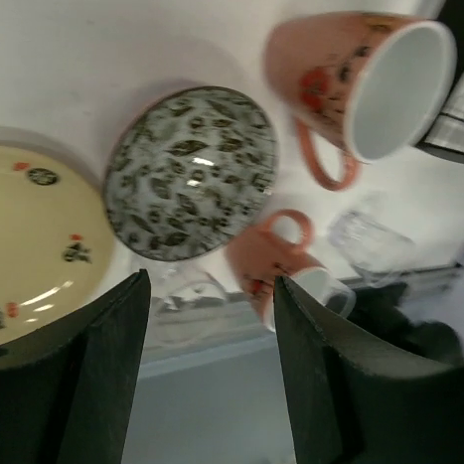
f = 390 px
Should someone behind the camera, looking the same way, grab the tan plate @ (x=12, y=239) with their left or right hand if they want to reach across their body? right
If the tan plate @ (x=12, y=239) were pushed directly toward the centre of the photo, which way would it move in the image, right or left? right
